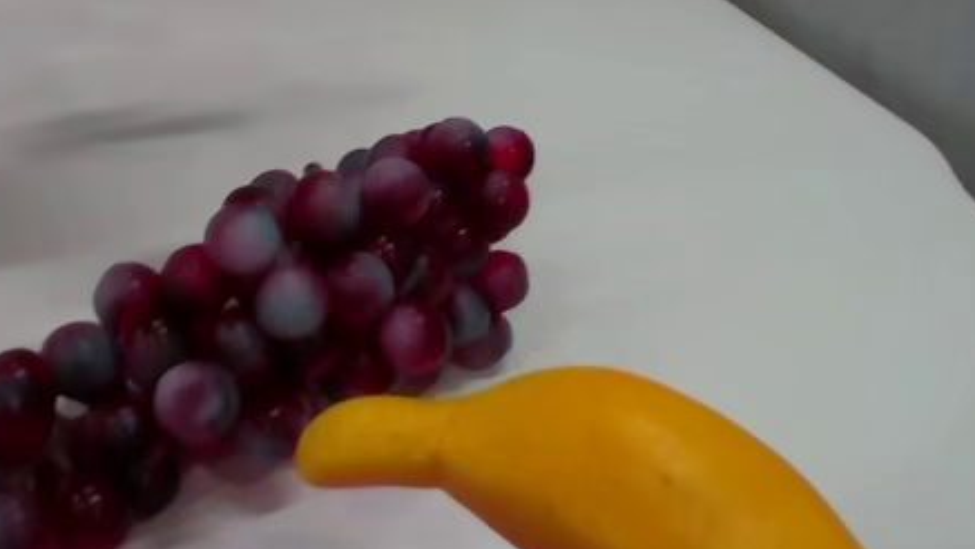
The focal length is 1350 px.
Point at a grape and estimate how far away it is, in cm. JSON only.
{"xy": [197, 398], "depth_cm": 31.7}
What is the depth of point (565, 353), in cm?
42.6
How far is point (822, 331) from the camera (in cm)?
47.0
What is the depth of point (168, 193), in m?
0.445
